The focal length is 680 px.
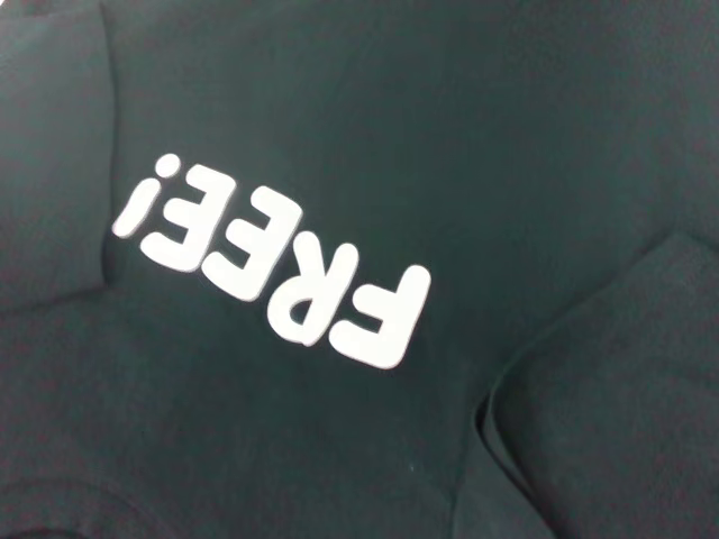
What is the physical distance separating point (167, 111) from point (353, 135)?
113 millimetres

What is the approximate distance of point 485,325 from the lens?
28.2 centimetres

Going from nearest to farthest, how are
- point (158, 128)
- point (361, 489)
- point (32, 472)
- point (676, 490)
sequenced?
1. point (676, 490)
2. point (361, 489)
3. point (32, 472)
4. point (158, 128)

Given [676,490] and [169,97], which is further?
[169,97]

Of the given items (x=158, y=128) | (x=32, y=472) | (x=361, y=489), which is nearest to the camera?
(x=361, y=489)

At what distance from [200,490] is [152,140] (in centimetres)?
18.6

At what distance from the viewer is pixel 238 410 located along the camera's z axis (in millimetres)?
306

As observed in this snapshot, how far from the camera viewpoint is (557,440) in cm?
26.0

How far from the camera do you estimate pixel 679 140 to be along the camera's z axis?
279 millimetres

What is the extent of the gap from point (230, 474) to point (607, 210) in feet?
0.638

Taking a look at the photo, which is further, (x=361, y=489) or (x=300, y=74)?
(x=300, y=74)

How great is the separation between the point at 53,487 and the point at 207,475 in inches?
3.18

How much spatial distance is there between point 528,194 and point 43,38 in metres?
0.317

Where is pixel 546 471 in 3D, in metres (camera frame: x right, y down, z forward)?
(0.068, 0.075, 0.258)

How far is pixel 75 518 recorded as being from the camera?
31.4 cm

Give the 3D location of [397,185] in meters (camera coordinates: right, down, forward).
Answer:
(0.014, -0.040, 0.315)

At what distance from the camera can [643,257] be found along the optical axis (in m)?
0.270

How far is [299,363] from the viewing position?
303 mm

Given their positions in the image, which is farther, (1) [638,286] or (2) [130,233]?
(2) [130,233]

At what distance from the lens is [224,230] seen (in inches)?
13.32

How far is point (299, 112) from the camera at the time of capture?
34.5 cm

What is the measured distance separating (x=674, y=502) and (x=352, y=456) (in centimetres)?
12.1

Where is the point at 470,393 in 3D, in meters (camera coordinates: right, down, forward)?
(0.042, 0.049, 0.275)
